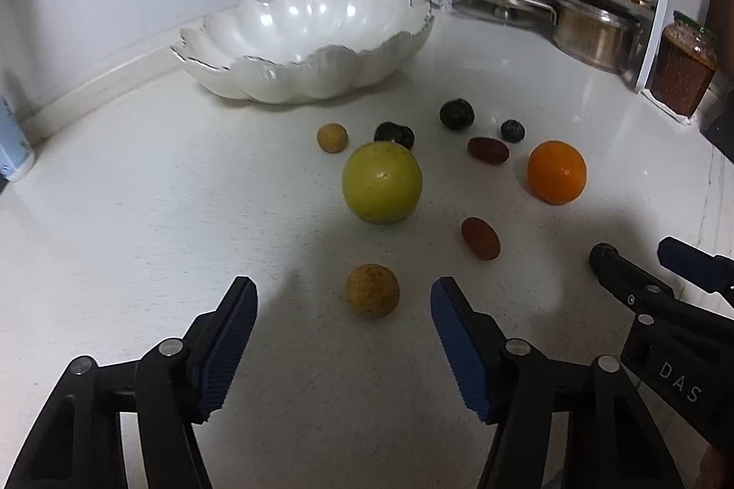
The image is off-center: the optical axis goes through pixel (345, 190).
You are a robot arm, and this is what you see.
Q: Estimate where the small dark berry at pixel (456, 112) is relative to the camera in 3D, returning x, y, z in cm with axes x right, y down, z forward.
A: 9.2, -6.7, 25.3
